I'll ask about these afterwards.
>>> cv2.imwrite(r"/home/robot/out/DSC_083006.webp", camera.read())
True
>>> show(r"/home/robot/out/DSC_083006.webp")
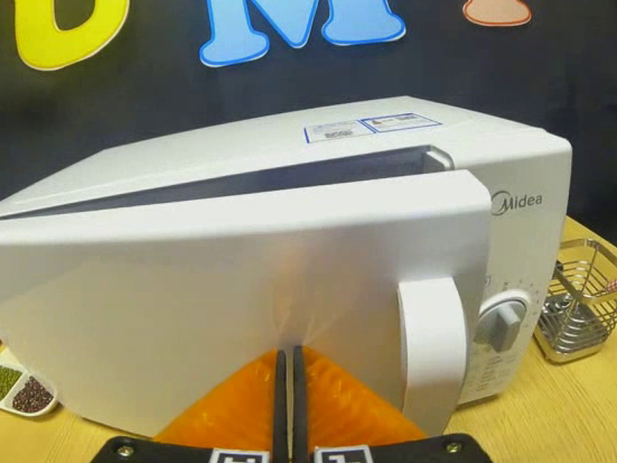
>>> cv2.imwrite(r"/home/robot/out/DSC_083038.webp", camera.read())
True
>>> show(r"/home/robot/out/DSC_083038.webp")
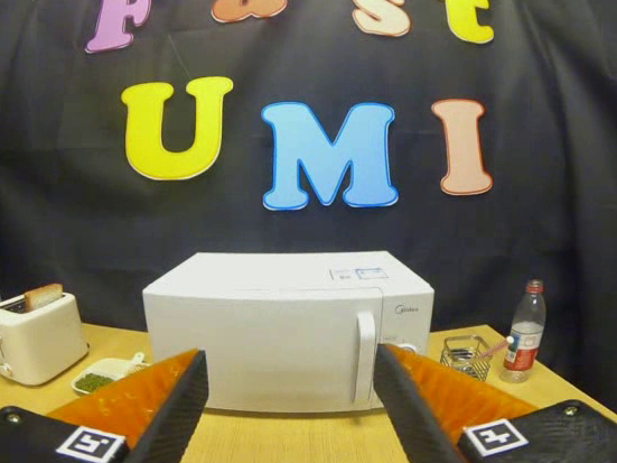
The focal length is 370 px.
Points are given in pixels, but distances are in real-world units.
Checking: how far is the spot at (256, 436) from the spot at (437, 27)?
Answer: 120.2 cm
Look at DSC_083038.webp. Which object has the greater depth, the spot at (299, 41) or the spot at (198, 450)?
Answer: the spot at (299, 41)
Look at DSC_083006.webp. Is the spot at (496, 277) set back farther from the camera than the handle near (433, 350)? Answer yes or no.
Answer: yes
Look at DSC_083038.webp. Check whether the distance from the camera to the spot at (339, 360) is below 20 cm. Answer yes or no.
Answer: no
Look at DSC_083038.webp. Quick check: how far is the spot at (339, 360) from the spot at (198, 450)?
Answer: 24.3 cm
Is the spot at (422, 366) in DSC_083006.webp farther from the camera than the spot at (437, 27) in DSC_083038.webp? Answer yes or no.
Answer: no
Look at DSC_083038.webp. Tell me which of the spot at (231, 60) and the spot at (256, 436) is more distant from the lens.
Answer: the spot at (231, 60)
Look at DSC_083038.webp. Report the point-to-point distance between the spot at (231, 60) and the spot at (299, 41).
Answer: 19.9 cm
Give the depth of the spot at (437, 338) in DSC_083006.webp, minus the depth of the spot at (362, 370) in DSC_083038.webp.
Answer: -35.2 cm
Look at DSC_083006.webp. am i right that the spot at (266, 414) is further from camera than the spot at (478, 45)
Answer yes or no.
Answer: no
